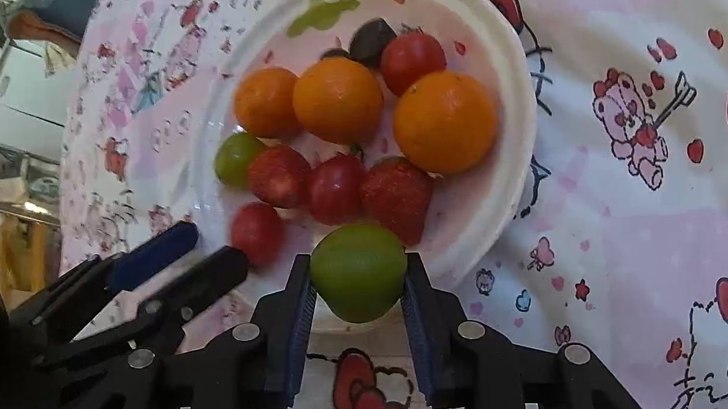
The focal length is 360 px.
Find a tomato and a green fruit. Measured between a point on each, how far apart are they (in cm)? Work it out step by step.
Tomato: at (256, 233), depth ≈ 17.4 cm
Green fruit: at (357, 272), depth ≈ 10.4 cm
Difference in the image plane ≈ 5.1 cm
Depth difference = 17.4 − 10.4 = 7.0 cm
Distance = √(difference in the image plane² + depth difference²) = √(5.1² + 7.0²) = 8.7 cm
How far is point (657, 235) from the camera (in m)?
0.10
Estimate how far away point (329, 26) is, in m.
0.21
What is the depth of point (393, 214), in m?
0.15
